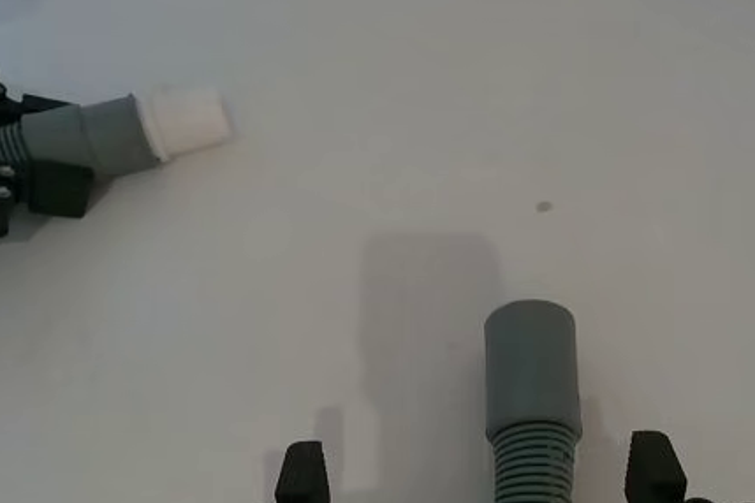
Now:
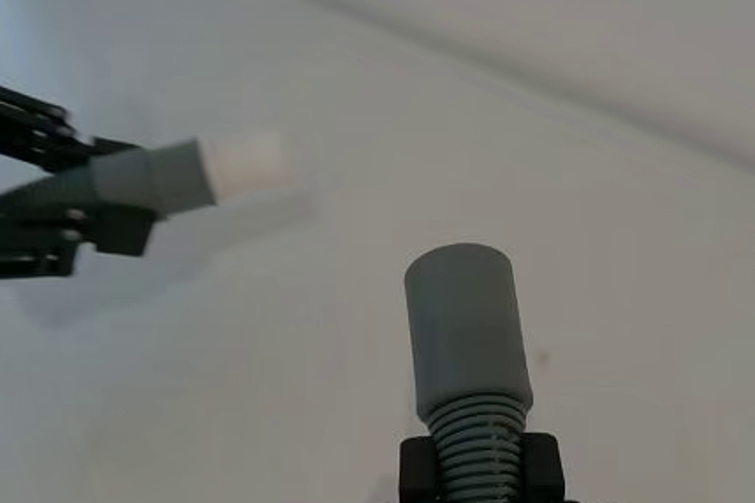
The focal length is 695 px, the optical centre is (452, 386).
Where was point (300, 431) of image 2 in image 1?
[307, 353]
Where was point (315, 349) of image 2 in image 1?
[320, 269]
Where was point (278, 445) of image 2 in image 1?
[286, 367]
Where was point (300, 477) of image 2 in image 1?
[309, 399]
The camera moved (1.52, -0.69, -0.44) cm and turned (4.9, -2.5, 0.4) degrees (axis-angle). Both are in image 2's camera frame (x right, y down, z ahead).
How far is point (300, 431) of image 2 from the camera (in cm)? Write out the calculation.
Match in image 1: (307, 353)
Lens distortion: small
Corrected for the turn = (307, 353) rotated by (-4.9, 2.5, -0.4) degrees = (338, 413)
Disparity in x = 338 − 300 = 38 px
Pixels from centre = 338 − 452 = -114 px
Depth = (focal length × move right − pixels from centre × move ahead) ÷ disparity = (695 × 1.52 − (-114) × (-0.44)) ÷ 38 = (1056.4 − 50.16) ÷ 38 = 1006.24 ÷ 38 = 26.5 cm
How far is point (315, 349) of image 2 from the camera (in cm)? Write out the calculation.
Match in image 1: (320, 269)
Lens distortion: small
Corrected for the turn = (320, 269) rotated by (-4.9, 2.5, -0.4) degrees = (352, 331)
Disparity in x = 352 − 315 = 37 px
Pixels from centre = 352 − 452 = -100 px
Depth = (focal length × move right − pixels from centre × move ahead) ÷ disparity = (695 × 1.52 − (-100) × (-0.44)) ÷ 37 = (1056.4 − 44) ÷ 37 = 1012.4 ÷ 37 = 27.4 cm
